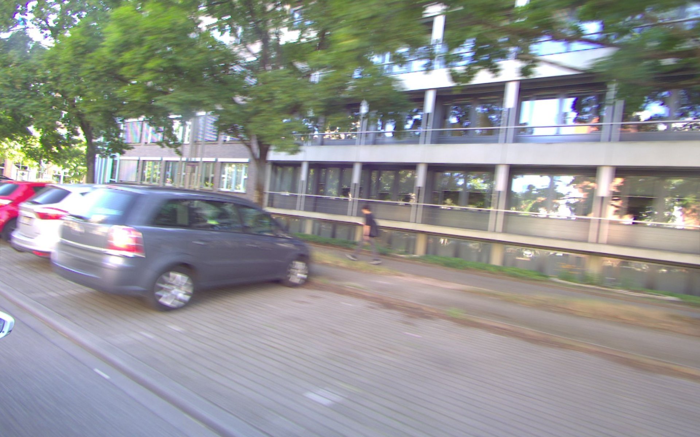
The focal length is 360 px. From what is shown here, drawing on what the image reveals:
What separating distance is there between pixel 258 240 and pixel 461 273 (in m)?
7.32

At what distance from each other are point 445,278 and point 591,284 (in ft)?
16.1

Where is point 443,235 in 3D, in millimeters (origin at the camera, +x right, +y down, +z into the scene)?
(4594, 332, 18019)

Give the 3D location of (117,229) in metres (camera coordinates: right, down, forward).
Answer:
(-2.76, 0.02, 4.23)

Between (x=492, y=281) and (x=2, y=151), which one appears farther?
(x=2, y=151)

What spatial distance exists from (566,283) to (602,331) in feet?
18.3

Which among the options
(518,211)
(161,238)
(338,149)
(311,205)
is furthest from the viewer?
(311,205)

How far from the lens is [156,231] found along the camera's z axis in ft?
14.9

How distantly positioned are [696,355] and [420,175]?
534 inches

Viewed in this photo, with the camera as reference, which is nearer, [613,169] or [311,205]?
[613,169]

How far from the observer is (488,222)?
17149 millimetres

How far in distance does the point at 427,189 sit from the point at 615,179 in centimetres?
790

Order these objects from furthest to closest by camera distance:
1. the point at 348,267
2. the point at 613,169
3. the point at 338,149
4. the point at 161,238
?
the point at 338,149 → the point at 613,169 → the point at 348,267 → the point at 161,238

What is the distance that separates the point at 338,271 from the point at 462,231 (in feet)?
30.2

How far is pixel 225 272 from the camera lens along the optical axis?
17.7 ft

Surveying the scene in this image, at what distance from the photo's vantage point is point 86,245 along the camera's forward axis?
435cm

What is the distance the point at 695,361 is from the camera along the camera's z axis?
187 inches

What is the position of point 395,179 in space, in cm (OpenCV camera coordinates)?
(238, -260, 1978)

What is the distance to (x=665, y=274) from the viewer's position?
44.6 feet

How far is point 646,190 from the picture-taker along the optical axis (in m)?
14.1

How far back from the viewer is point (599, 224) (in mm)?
14734

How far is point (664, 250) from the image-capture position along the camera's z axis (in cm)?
1364
